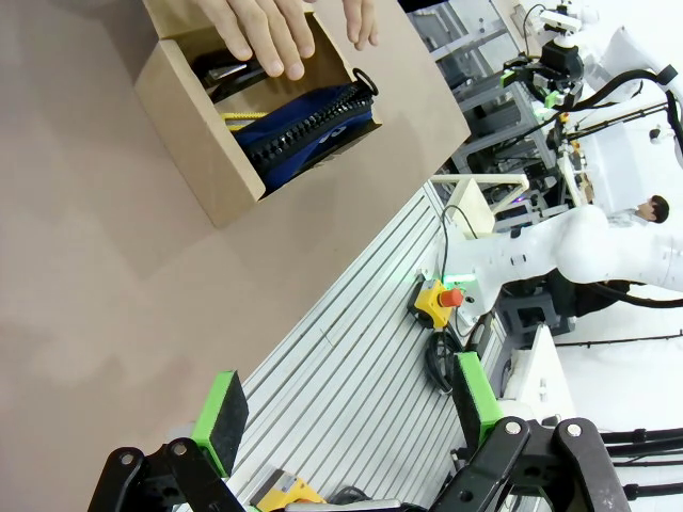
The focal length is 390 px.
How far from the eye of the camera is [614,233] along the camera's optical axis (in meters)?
0.61

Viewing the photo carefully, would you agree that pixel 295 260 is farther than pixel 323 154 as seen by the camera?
Yes

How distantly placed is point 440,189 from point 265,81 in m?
1.09

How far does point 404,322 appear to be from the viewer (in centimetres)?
78.4

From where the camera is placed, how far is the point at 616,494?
6.4 cm

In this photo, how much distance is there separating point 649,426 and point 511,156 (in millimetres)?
2004

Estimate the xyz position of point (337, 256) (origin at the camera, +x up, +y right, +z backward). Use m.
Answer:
(0.007, -0.010, -0.500)

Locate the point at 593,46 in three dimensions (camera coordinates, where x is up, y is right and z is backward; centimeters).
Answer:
(41.3, 47.5, -55.0)

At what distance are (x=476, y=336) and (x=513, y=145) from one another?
6.140ft

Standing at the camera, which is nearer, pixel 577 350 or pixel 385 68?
pixel 385 68

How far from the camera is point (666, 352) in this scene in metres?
1.92

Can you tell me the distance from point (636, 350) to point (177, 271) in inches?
113.63

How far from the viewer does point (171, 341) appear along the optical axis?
0.33 m

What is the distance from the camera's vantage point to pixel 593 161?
6.543ft

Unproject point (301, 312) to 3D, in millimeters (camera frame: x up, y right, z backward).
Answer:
(-58, -51, -444)

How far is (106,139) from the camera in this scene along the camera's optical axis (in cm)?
31.0

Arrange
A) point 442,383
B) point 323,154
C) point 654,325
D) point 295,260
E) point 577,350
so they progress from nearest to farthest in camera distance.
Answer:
point 323,154
point 295,260
point 442,383
point 654,325
point 577,350

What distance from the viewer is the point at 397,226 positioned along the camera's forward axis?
825mm

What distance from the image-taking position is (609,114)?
2.08 metres

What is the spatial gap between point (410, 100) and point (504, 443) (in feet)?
2.38

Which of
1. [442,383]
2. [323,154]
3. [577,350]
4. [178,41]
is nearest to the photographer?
[178,41]

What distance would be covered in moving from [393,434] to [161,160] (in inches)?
24.92
